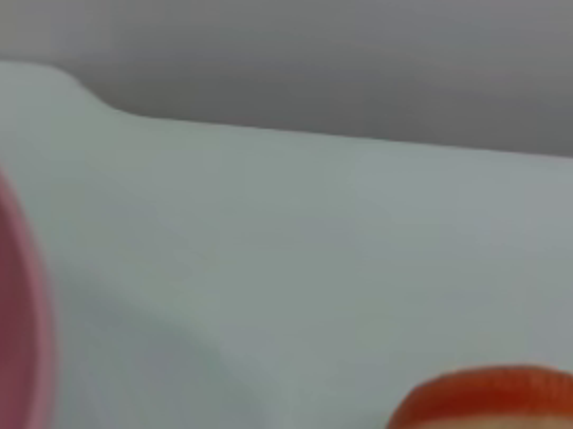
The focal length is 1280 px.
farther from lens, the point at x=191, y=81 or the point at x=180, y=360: the point at x=191, y=81
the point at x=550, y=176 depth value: 39.4 cm
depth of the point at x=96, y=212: 40.2 cm
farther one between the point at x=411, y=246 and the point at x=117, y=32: the point at x=117, y=32
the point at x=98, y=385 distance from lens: 35.2 cm
